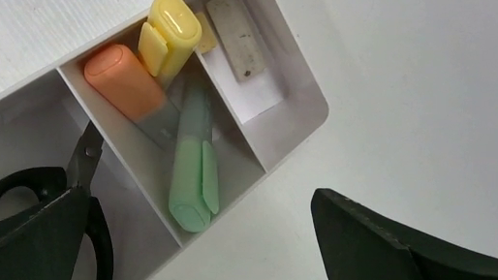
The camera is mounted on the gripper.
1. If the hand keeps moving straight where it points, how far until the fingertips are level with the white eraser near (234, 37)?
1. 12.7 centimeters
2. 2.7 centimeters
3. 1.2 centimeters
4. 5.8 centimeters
1
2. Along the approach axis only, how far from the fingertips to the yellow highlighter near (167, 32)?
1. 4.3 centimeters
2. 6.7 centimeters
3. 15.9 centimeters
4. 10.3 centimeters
1
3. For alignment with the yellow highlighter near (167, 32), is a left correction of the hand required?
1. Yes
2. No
1
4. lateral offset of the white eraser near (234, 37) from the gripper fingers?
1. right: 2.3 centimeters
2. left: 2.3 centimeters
1
